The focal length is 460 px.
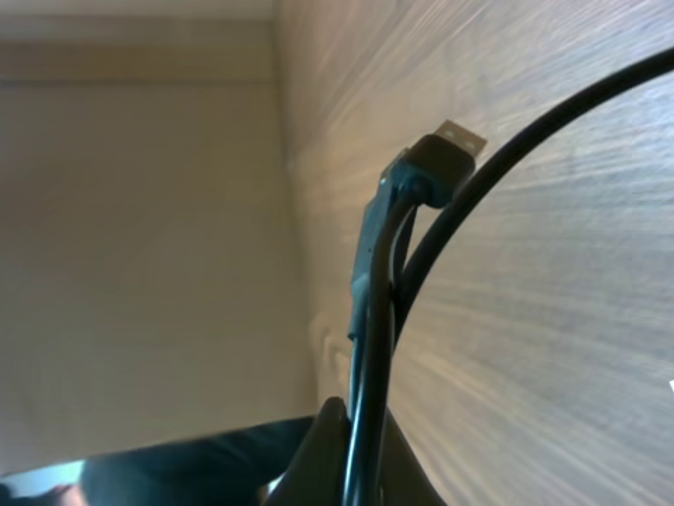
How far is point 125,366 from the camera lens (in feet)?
2.773

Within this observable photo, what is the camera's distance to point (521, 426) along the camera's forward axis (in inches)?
10.97

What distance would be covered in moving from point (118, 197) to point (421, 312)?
25.43 inches

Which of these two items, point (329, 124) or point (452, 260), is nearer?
point (452, 260)

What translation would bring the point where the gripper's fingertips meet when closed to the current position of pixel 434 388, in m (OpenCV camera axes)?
(0.081, 0.083, 0.298)

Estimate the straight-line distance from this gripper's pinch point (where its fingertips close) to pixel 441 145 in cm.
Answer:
6.1

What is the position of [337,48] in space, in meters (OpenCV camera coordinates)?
(0.001, -0.231, 0.514)

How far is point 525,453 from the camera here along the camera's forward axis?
27.9 cm

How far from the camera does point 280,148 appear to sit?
897mm

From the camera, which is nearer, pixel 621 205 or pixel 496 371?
pixel 621 205

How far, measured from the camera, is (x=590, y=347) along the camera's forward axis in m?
0.217

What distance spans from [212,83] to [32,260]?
1.450ft

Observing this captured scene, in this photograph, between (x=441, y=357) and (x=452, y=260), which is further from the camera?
(x=441, y=357)

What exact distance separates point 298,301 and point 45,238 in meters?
0.457

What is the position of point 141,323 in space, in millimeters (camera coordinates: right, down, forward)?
(-356, 129, 845)

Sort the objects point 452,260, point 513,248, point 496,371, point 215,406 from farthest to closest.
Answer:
1. point 215,406
2. point 452,260
3. point 496,371
4. point 513,248

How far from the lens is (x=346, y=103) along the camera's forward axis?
51.4cm

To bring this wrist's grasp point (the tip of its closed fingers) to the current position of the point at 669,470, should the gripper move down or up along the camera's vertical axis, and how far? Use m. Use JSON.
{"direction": "down", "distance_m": 0.057}

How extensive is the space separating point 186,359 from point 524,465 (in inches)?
28.19

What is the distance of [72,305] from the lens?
0.817 metres

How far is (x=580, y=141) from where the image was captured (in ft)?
0.673

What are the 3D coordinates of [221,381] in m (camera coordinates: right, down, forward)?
(-0.223, 0.249, 0.892)

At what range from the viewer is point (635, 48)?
0.566 feet

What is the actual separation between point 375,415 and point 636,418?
0.182 m

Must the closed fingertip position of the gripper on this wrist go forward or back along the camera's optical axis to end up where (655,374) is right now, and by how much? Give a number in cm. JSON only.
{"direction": "forward", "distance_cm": 8.9}

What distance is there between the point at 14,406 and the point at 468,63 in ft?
3.023

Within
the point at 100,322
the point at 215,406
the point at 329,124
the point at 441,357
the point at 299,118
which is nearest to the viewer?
the point at 441,357
